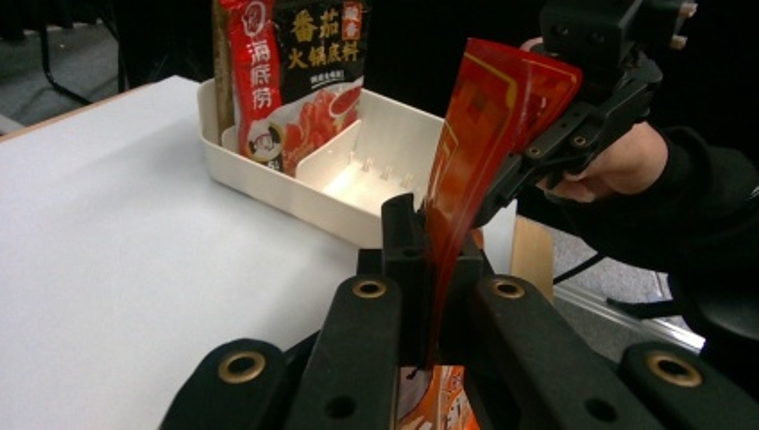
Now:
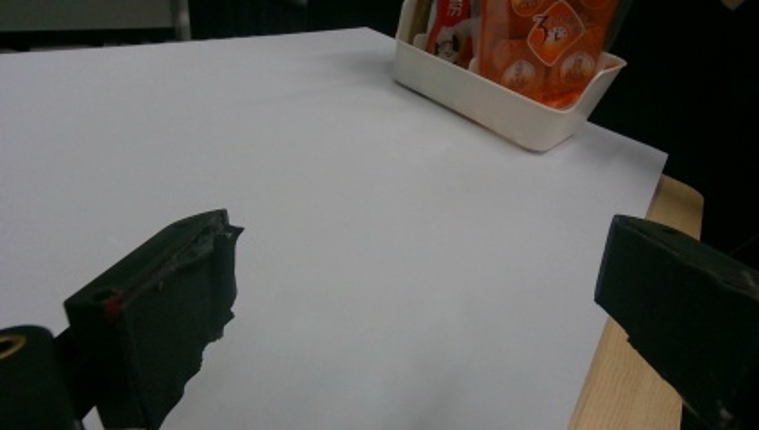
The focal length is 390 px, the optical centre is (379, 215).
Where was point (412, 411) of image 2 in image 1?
out of view
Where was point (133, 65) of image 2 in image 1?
out of view
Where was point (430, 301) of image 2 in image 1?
out of view
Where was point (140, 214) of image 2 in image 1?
out of view
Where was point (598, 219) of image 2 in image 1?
hidden
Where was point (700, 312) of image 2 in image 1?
on the gripper
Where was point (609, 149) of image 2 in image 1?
hidden
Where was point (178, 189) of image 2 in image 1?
out of view
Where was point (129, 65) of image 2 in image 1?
out of view
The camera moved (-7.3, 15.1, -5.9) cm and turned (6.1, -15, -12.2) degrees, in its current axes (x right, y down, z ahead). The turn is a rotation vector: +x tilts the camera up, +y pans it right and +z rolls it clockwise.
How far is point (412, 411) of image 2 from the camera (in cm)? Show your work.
In image 1: out of view, so can't triangulate
Depth ≈ 16.6 cm
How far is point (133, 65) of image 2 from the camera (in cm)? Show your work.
In image 1: out of view, so can't triangulate
Depth ≈ 37.4 cm
